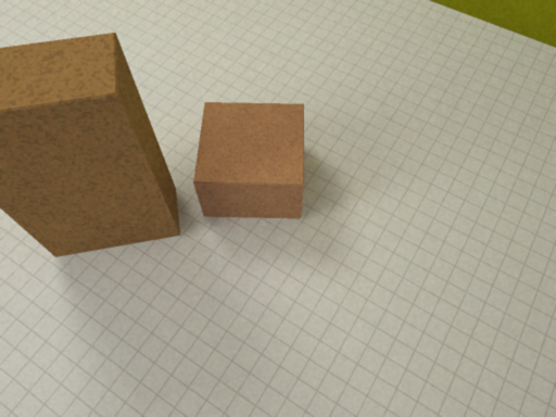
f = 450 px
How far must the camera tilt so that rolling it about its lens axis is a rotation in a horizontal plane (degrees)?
29 deg.
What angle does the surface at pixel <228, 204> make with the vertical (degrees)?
0 deg.
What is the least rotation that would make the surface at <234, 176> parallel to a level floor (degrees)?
1 deg.
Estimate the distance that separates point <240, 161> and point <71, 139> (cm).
10.5 cm.
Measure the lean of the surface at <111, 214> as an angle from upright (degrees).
0 deg.
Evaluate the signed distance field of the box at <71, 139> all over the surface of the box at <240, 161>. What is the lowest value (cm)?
1.7 cm.
